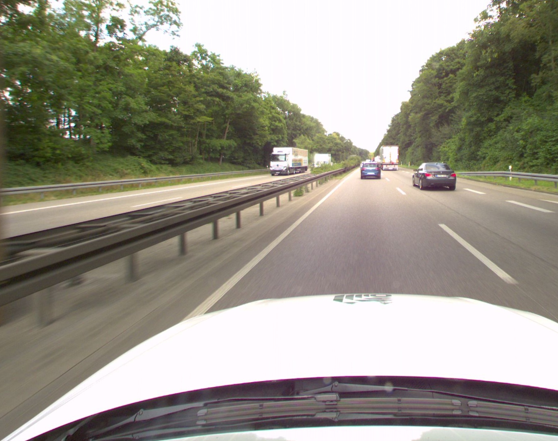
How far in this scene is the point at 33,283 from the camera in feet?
11.9

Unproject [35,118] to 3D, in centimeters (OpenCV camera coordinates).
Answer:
(-1390, -614, 2381)

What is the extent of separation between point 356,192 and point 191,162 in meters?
32.0

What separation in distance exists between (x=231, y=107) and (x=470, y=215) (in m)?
44.7

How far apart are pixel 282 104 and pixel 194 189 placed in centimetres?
5269

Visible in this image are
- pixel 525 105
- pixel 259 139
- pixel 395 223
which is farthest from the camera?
pixel 259 139

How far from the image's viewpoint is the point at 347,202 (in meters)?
13.1

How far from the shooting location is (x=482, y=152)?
30.8 meters

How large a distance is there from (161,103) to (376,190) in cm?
3014

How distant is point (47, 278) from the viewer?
3.70 metres

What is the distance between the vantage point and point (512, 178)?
1991cm

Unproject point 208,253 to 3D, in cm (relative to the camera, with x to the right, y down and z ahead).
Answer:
(-114, 51, 671)

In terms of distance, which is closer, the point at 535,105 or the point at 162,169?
the point at 535,105

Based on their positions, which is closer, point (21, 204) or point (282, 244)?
point (282, 244)

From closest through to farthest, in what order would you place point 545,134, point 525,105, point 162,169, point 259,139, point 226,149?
point 545,134 → point 525,105 → point 162,169 → point 226,149 → point 259,139

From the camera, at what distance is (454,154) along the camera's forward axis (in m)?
40.7

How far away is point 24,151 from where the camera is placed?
25.5 meters

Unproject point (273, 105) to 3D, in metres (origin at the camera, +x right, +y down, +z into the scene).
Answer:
(-1.04, -21.08, 65.88)

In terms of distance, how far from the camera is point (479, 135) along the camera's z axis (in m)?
31.5

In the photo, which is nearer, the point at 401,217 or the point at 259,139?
the point at 401,217

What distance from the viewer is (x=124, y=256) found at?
4.68 m

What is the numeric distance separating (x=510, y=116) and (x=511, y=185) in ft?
47.1

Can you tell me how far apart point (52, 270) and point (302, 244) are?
3.88 meters
